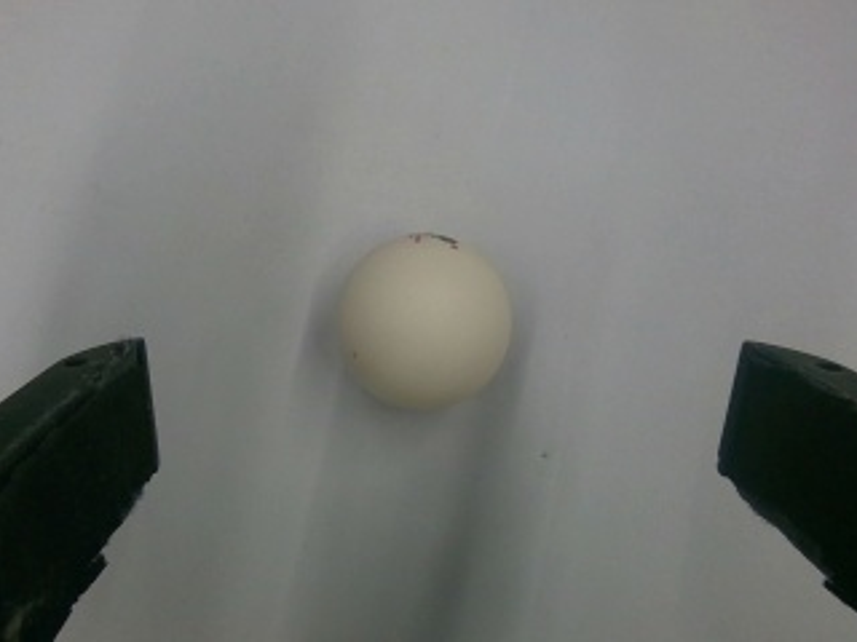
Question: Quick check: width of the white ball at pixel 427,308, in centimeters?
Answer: 3.7 cm

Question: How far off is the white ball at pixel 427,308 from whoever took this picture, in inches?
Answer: 4.7 in

